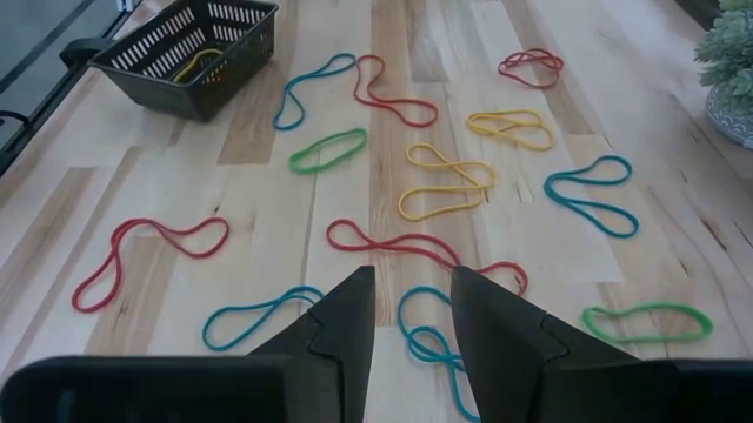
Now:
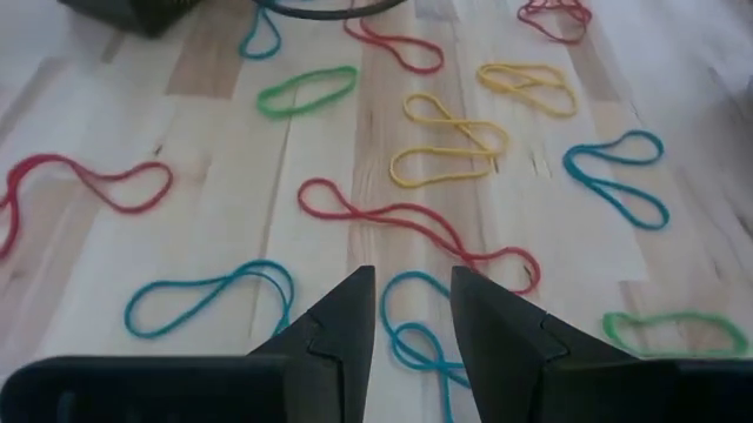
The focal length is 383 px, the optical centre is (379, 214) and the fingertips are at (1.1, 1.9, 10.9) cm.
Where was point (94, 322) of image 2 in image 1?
[181, 341]
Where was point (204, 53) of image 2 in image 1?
[245, 129]
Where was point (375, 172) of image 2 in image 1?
[387, 210]
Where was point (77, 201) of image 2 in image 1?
[160, 252]
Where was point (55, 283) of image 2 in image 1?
[150, 315]
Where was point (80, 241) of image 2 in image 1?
[165, 282]
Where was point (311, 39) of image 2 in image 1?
[328, 109]
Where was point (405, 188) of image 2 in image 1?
[412, 222]
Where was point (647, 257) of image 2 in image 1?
[621, 261]
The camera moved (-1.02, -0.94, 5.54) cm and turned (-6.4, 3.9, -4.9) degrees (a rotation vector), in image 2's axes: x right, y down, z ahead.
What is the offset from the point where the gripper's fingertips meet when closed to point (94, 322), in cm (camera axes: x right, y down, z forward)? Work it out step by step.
Match in image 1: (181, 341)
Lens distortion: small
Corrected for the turn = (181, 341) rotated by (6.4, -3.9, 4.9) degrees = (144, 281)
Disparity in x = 144 - 94 = 50 px
Pixels from centre = 144 - 379 = -235 px
Depth = (focal length * move right - pixels from centre * move ahead) / disparity = (383 * (-1.02) - (-235) * 5.54) / 50 = (-390.66 - (-1301.9)) / 50 = 911.24 / 50 = 18.2 cm
Right of the camera ~ -13.7 cm
Down from the camera ~ 5.2 cm
Offset = (right, down, depth) - fingertips = (-13.7, 5.2, 18.2) - (1.1, 1.9, 10.9) = (-14.8, 3.3, 7.3) cm
If I closed now, would that point be between the fingertips? no
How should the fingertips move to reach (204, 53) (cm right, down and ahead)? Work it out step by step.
Match in image 1: (245, 129)
Lens distortion: small, but there's too little parallax to triangulate reliably
Depth ~ 28.1 cm
Right of the camera ~ -13.0 cm
Down from the camera ~ -11.9 cm
Offset = (right, down, depth) - fingertips = (-13.0, -11.9, 28.1) - (1.1, 1.9, 10.9) = (-14.1, -13.8, 17.2) cm
If I closed now, would that point be between the fingertips? no
